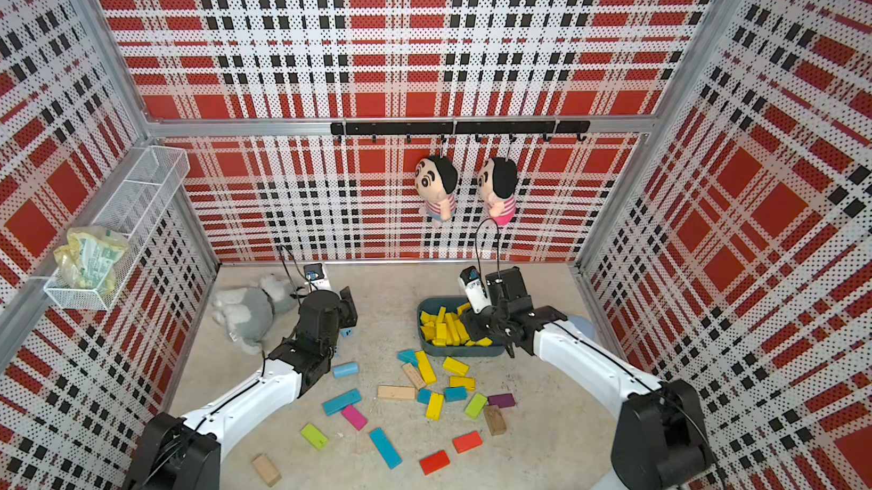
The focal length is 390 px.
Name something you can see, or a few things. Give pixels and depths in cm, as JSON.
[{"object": "black hook rail", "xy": [338, 129], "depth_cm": 89.7}, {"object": "blue-shirt hanging plush doll", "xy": [436, 177], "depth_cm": 92.2}, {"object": "yellow-green packet in basket", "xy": [89, 256], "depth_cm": 63.7}]
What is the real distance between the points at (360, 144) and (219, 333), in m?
0.629
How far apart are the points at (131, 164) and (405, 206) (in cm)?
67.8
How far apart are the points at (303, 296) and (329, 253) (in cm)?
24.3
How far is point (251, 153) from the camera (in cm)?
98.6
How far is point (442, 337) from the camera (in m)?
1.001
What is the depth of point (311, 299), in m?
0.652
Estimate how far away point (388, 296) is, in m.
1.146
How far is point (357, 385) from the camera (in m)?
0.968
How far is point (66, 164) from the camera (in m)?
0.701
